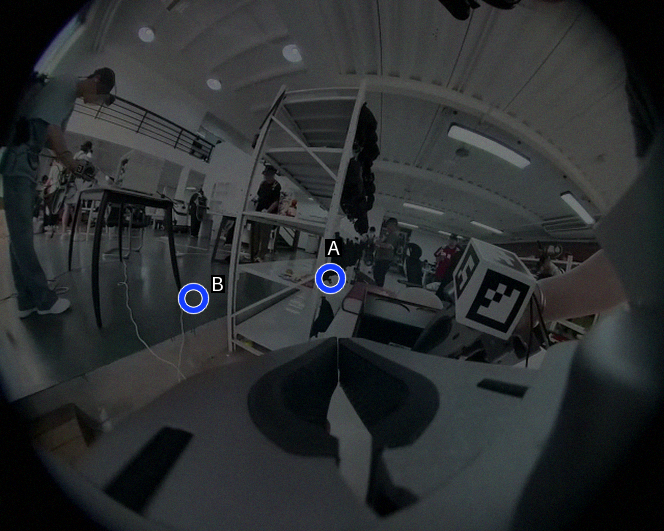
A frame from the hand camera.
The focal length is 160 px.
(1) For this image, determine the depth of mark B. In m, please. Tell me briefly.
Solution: Mark B sits about 0.977 m away.
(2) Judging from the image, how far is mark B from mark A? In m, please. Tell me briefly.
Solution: approx 1.124 m
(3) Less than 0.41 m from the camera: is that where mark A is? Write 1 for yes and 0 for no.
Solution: 0
